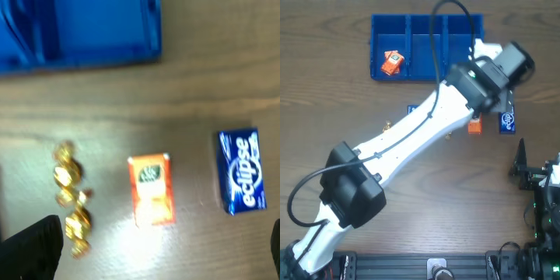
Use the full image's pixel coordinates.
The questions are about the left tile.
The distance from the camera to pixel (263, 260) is 247 millimetres.
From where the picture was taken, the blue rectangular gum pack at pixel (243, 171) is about 226 millimetres away.
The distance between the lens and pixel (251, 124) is 252 millimetres.
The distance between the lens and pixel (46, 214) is 243 millimetres.
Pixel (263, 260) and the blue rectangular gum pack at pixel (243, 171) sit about 102 millimetres from each other.
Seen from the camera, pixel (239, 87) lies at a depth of 253 millimetres.
